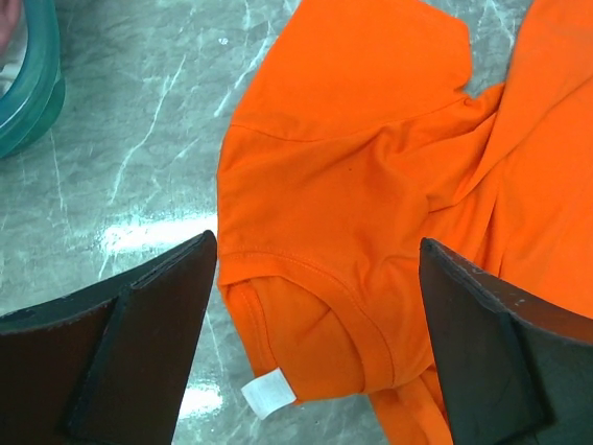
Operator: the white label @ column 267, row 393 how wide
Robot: around 3.0 cm
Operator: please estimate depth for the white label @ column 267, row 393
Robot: around 27.6 cm
